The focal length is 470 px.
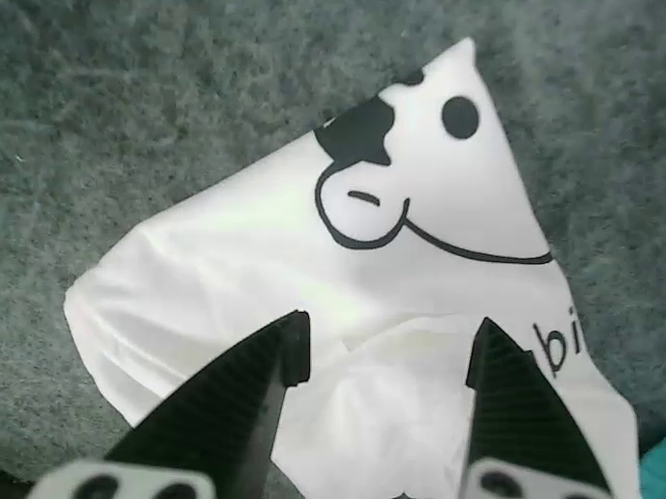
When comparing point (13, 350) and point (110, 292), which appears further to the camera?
point (13, 350)

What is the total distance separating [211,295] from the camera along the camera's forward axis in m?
0.15

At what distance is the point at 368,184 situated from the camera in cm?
14.9

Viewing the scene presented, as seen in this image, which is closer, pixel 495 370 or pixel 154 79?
pixel 495 370

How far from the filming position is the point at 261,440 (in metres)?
0.10

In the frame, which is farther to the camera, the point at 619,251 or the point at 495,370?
the point at 619,251

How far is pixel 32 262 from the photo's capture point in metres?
0.18

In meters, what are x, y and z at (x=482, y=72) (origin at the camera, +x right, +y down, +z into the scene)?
(0.041, -0.053, 0.140)

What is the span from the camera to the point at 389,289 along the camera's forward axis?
0.529 ft

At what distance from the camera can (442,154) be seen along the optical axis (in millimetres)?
147

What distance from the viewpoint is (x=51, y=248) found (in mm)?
173

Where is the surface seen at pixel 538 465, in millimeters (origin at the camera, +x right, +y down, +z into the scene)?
(33, 36, 79)

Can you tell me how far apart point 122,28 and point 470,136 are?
10.8cm

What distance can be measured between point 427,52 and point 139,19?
84mm

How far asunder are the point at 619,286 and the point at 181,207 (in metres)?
0.15

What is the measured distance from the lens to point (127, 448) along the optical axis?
0.08m

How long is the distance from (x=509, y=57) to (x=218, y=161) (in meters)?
0.10

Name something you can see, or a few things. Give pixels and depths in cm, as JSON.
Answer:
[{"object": "white shirt", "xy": [364, 261], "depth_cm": 15.7}]
